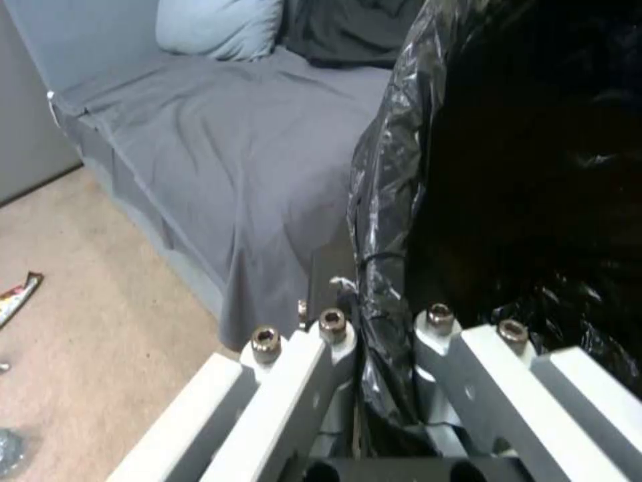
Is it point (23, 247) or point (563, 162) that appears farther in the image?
point (23, 247)

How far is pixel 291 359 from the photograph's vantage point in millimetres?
85

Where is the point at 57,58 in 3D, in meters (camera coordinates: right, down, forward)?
(-0.951, -0.513, 1.176)

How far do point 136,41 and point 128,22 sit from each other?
54mm

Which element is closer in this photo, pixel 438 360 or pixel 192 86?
pixel 438 360

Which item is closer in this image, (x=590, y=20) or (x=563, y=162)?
(x=590, y=20)

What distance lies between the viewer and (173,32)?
1109 millimetres

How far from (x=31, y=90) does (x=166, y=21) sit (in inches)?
24.41

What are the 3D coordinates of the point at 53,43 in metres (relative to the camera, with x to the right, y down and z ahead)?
(-0.951, -0.546, 1.158)

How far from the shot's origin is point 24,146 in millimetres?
1322

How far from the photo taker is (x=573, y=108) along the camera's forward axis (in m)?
0.17

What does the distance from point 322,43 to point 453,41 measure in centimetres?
77.7

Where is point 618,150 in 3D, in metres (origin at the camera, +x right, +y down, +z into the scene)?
(0.162, -0.040, 0.178)

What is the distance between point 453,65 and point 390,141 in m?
0.04

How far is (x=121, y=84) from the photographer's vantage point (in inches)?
38.19

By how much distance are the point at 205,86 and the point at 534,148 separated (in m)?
0.80

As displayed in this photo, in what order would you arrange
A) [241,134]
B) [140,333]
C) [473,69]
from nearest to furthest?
[473,69] < [241,134] < [140,333]

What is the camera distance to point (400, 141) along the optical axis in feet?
0.35

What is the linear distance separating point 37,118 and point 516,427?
178.3 centimetres

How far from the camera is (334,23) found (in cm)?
82.4

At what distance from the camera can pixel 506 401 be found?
0.228 ft

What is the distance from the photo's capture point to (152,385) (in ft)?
2.14

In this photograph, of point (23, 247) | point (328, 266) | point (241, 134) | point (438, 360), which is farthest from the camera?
point (23, 247)
